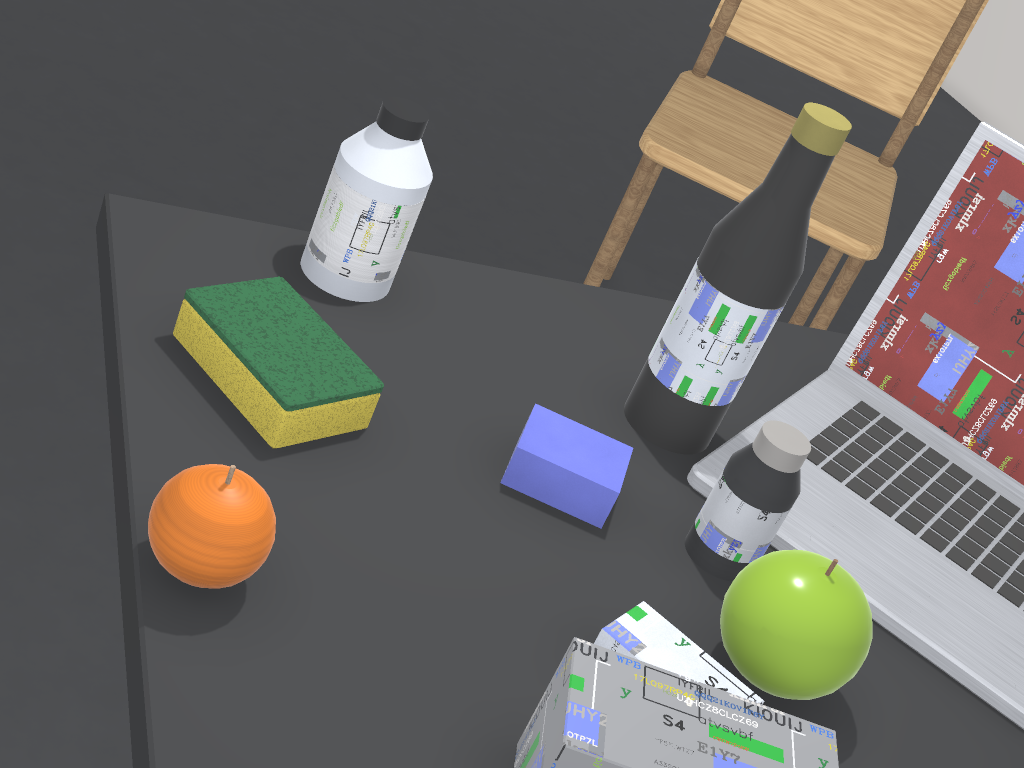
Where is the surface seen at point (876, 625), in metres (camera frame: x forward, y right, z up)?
(0.973, 0.215, -0.142)

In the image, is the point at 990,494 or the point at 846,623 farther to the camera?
the point at 990,494

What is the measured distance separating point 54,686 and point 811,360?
1.131 metres

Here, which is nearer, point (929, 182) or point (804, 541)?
point (804, 541)

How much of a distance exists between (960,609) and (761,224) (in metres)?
0.263

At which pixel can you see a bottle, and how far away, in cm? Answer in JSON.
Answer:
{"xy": [734, 294], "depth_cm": 98.1}

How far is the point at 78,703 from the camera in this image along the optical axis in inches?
76.81

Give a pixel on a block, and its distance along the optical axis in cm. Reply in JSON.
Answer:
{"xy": [568, 466], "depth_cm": 93.9}

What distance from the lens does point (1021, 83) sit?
485.1 centimetres

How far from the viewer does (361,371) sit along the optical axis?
930 mm

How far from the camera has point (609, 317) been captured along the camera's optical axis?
3.787 feet

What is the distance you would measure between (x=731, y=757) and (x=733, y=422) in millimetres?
408

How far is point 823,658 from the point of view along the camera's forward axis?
84.3cm

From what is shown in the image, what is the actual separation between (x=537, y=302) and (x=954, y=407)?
0.299 m

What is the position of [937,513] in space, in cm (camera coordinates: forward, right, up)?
(107.8, 27.8, -8.4)

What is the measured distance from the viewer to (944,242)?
113.0 centimetres

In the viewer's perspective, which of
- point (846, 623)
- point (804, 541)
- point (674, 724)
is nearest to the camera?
point (674, 724)

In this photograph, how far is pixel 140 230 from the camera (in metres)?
1.026

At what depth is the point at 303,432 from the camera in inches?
35.62
